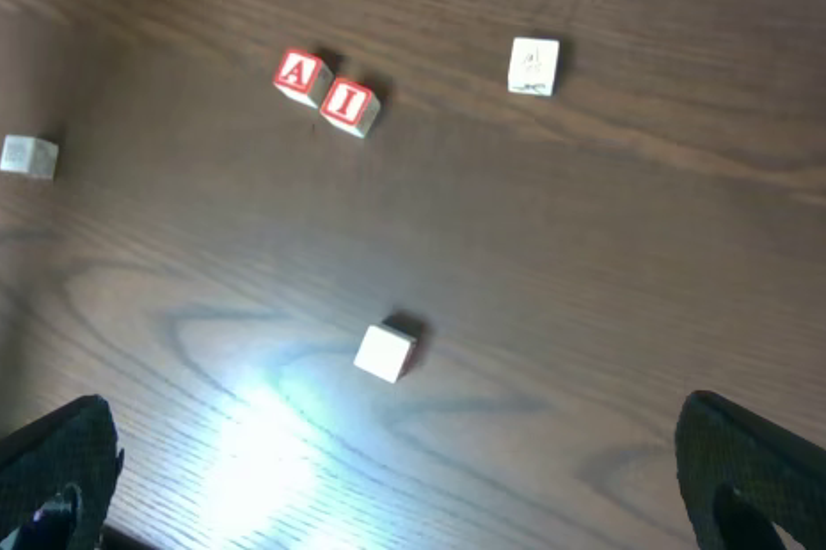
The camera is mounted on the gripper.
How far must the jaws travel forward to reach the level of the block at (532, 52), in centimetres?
About 33.6 cm

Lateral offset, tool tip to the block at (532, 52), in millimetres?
96 mm to the right

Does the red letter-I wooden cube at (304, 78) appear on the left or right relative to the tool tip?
Left

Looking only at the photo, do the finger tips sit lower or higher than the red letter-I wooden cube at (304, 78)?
Lower

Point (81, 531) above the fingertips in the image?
No

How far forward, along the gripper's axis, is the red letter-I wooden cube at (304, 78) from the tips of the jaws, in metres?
About 0.360 m

